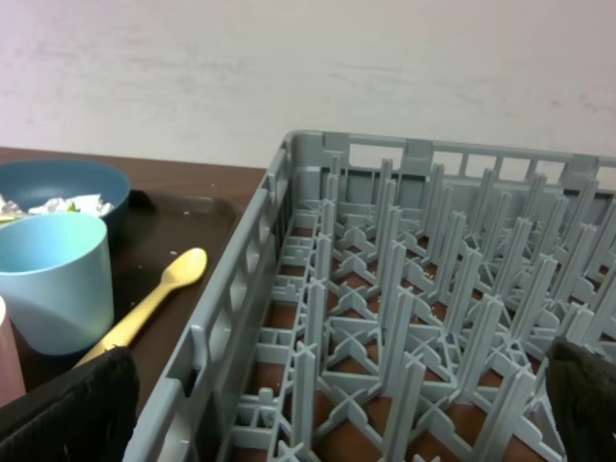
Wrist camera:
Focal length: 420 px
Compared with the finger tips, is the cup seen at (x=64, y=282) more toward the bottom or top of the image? top
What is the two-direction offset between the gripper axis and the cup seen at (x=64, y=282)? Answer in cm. 17.2 to the left, 7.0 down
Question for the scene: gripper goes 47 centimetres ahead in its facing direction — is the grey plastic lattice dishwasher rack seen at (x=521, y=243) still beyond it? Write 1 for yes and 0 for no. 0
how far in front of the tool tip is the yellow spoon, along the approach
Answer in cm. 25.4
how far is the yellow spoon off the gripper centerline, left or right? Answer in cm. 13.6 to the left
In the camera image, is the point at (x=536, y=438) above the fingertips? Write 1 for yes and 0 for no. 0
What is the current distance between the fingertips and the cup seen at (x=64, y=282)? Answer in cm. 24.0
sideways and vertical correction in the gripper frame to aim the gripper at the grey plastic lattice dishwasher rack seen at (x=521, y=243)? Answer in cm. 15.4 to the right, 8.2 down
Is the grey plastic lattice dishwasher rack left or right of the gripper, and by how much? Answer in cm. 15.4 to the right
